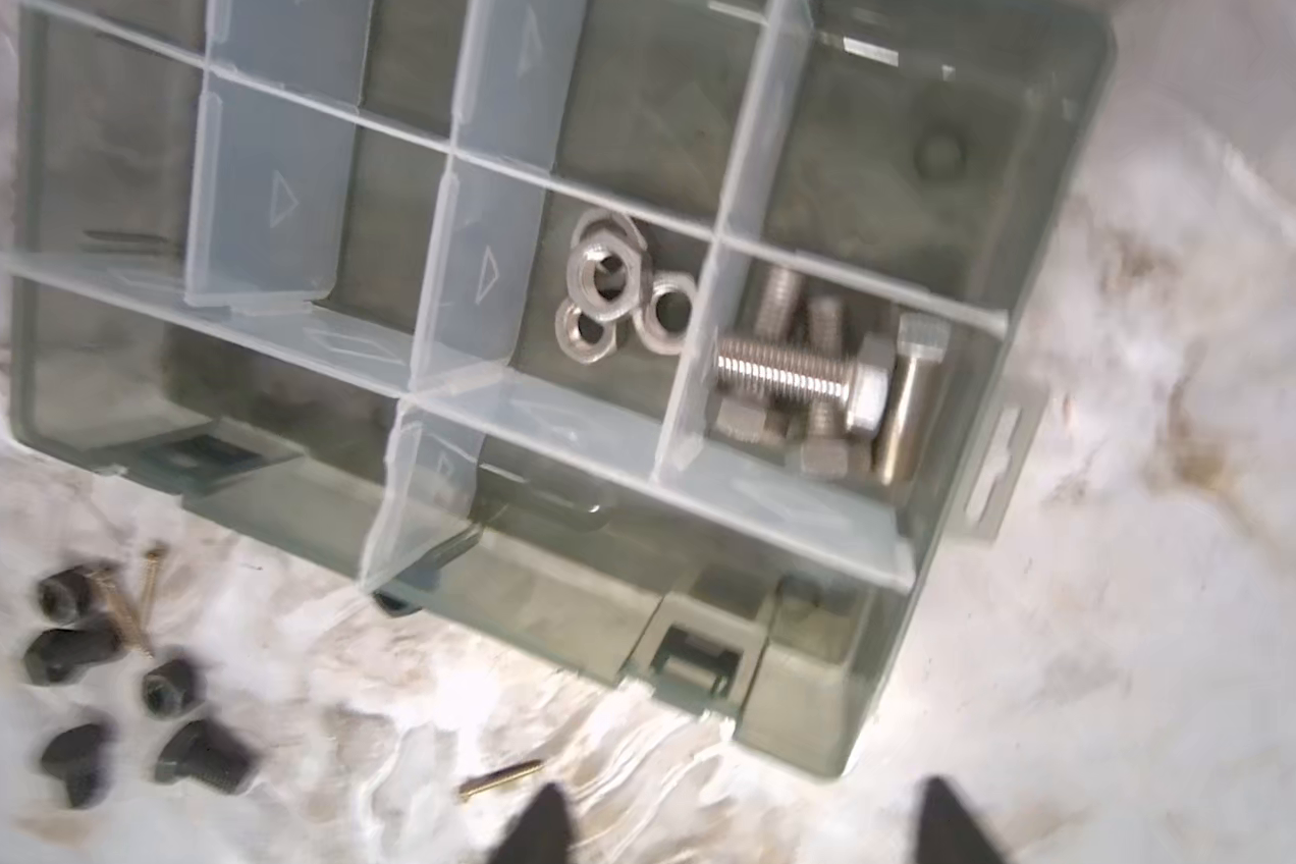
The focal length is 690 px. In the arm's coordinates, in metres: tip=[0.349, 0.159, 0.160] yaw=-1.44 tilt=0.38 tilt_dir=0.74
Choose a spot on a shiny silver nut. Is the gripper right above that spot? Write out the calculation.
Shiny silver nut: at (606, 263)
Spot straight below the gripper: (833, 515)
Error right in the picture ≈ -0.070 m
Error up in the picture ≈ 0.078 m
Picture right, in the arm's axes = (cos(yaw), sin(yaw)) = (cos(-1.44), sin(-1.44)) = (0.130, -0.991)
Picture up, in the arm's axes = (-sin(yaw), cos(yaw)) = (0.991, 0.130)
Move = error right × picture right + error up × picture up = -0.070 × (0.130, -0.991) + 0.078 × (0.991, 0.130) = (0.068, 0.080) m
Goal = tip + move = (0.349, 0.159) + (0.068, 0.080) = (0.417, 0.239) m
Length of the move = √(0.068² + 0.080²) = 0.105 m
Lined up (within 0.02 m)? 0.105 ≥ 0.02, so no
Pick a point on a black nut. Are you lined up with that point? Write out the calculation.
Black nut: at (69, 649)
Spot straight below the gripper: (833, 515)
Error right in the picture ≈ -0.324 m
Error up in the picture ≈ -0.069 m
Picture right, in the arm's axes = (cos(yaw), sin(yaw)) = (cos(-1.44), sin(-1.44)) = (0.130, -0.991)
Picture up, in the arm's axes = (-sin(yaw), cos(yaw)) = (0.991, 0.130)
Move = error right × picture right + error up × picture up = -0.324 × (0.130, -0.991) + (-0.069) × (0.991, 0.130) = (-0.110, 0.312) m
Goal = tip + move = (0.349, 0.159) + (-0.110, 0.312) = (0.239, 0.471) m
Length of the move = √((-0.110)² + 0.312²) = 0.331 m
Lined up (within 0.02 m)? 0.331 ≥ 0.02, so no
